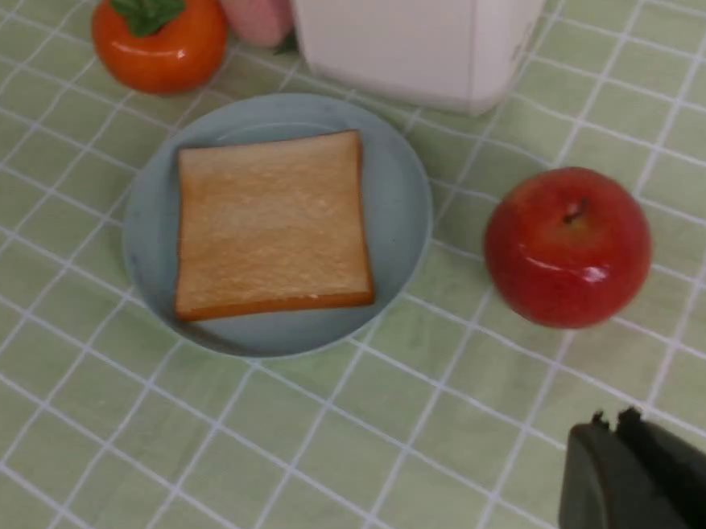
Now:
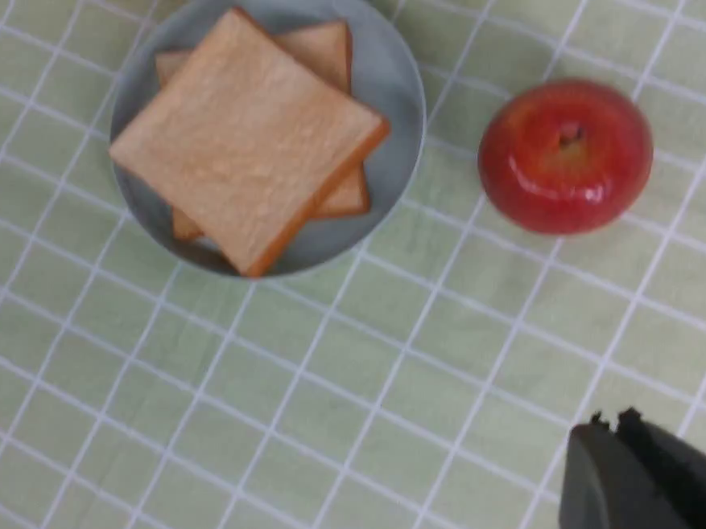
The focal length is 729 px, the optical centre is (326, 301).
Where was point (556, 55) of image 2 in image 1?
hidden
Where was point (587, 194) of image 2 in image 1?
[592, 271]
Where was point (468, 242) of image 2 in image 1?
[473, 340]
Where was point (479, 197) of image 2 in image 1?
[483, 294]
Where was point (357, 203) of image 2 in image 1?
[361, 290]
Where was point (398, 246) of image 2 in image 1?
[402, 342]
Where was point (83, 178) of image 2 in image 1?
[90, 260]
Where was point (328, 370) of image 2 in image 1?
[319, 464]
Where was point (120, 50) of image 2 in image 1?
[146, 153]
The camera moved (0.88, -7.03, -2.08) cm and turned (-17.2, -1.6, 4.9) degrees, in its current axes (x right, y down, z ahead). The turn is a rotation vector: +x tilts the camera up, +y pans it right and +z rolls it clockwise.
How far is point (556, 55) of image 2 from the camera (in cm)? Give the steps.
Same point in image 1: hidden, so can't triangulate
Depth: about 40.5 cm
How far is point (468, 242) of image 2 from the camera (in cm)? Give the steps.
Same point in image 1: (473, 340)
Lens distortion: small
With the camera's turn undone = (473, 340) rotated by (17.2, 1.6, -4.9) degrees = (493, 103)
Shift in y = 103 - 242 = -139 px
Pixels from centre = 103 - 301 = -198 px
Depth = (focal length * move down - pixels from centre * move ahead) / shift = (729 * (-7.03) - (-198) * (-2.08)) / (-139) = (-5124.87 - 411.84) / (-139) = -5536.71 / (-139) = 39.8 cm
